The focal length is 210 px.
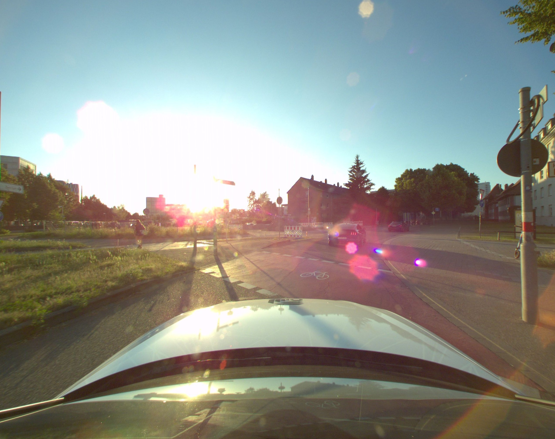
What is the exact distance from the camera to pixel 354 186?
54.8m

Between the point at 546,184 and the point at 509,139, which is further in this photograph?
the point at 546,184

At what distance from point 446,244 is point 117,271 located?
16058mm

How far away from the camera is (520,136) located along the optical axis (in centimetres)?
317

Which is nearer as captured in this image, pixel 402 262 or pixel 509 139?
pixel 509 139

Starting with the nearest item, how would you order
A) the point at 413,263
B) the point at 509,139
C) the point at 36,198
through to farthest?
the point at 509,139
the point at 413,263
the point at 36,198

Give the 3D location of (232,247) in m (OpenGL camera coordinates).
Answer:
(-2.63, -1.64, -12.61)

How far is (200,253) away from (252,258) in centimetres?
297

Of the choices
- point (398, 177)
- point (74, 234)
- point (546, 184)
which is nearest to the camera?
point (74, 234)

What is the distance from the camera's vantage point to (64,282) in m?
4.40

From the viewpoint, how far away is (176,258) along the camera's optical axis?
8.94m

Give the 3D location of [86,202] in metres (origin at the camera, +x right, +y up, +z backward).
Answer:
(-70.55, 6.03, -79.88)

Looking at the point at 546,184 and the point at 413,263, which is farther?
the point at 546,184

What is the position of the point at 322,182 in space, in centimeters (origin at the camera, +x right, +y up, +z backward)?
(1385, 1117, -6455)

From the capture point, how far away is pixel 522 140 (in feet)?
10.2

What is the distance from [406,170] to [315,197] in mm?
38226

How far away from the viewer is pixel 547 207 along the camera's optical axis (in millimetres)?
28145

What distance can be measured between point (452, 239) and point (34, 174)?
71795mm

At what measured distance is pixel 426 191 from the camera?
38.0 m

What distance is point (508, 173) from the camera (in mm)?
3290

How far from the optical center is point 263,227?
156 feet

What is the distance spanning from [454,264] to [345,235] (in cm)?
493

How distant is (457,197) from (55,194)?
261ft
